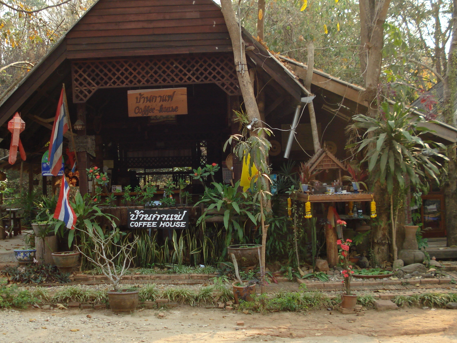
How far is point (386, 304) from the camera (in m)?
6.277
